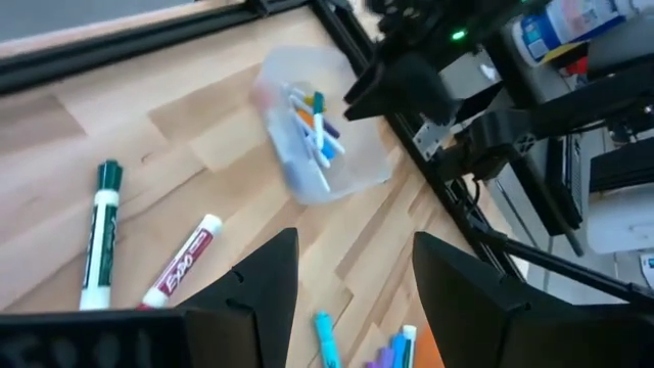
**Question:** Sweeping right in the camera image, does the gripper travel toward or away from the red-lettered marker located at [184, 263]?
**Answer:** Away from.

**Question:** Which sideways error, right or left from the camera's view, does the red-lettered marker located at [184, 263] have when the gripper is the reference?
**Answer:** Left.

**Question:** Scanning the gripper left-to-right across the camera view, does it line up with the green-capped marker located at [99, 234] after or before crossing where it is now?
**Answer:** Before.

